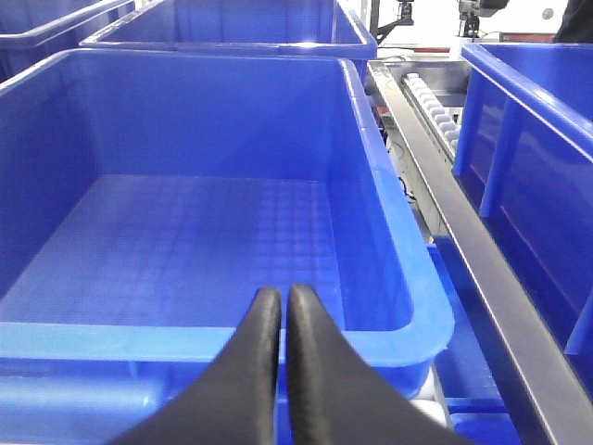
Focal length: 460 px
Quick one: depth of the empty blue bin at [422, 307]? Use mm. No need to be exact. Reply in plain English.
The camera is 188 mm from the empty blue bin at [422, 307].
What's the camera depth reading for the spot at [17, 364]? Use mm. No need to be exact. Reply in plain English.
I'd estimate 169 mm.
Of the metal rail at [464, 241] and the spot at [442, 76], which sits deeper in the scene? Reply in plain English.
The spot at [442, 76] is the more distant one.
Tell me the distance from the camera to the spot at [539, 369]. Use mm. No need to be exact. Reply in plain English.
I'd estimate 301 mm.
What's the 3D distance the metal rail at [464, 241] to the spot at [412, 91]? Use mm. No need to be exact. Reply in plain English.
approx 639 mm
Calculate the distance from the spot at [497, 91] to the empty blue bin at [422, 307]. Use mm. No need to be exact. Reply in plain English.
I'd say 378 mm.
